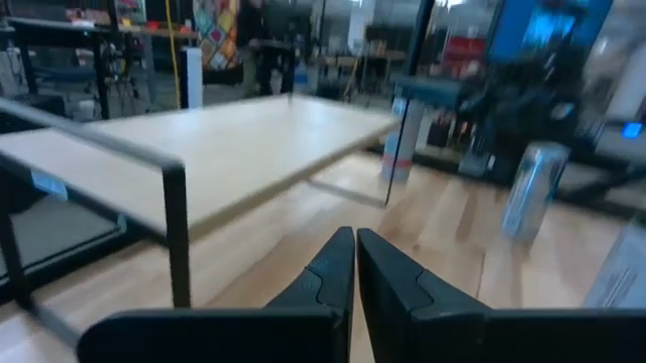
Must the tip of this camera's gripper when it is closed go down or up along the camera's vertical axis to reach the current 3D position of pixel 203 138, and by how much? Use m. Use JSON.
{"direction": "up", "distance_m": 0.061}

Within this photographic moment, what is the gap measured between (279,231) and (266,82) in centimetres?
451.0

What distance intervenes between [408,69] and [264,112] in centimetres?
92.0

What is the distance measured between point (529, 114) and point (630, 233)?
1.071 ft

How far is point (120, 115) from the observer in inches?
131.80

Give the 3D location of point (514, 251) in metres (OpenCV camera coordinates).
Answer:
(0.261, 0.093, 0.449)

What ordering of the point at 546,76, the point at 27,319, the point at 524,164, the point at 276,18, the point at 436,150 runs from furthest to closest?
the point at 276,18 → the point at 436,150 → the point at 546,76 → the point at 524,164 → the point at 27,319

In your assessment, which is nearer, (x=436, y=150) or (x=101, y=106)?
(x=436, y=150)

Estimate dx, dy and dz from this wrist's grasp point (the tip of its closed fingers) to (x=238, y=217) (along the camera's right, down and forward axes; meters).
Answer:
(-0.062, 0.000, 0.086)

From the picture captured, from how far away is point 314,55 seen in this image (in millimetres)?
4596

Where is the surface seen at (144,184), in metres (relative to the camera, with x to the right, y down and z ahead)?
(-0.111, 0.000, 0.200)

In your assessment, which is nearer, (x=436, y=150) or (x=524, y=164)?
(x=524, y=164)

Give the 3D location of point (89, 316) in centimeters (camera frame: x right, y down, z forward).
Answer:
(-20.8, 11.5, 28.4)

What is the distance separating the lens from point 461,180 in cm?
68.0

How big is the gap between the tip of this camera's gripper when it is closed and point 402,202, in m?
0.47

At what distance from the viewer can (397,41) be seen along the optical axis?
407.9 cm

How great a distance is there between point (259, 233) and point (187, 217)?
27.9 centimetres

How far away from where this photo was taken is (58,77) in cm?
283.3

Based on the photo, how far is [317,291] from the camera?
0.06 metres

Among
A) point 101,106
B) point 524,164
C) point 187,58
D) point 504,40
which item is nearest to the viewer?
point 524,164

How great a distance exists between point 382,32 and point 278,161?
172.87 inches

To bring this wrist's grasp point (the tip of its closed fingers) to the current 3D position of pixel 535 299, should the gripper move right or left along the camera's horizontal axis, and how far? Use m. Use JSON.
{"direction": "right", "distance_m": 0.224}

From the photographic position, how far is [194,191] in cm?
19.9

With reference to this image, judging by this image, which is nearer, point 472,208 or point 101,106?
point 472,208

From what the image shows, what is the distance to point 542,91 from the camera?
500 millimetres

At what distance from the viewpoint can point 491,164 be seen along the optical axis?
2.248 ft

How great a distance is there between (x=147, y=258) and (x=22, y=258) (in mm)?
105
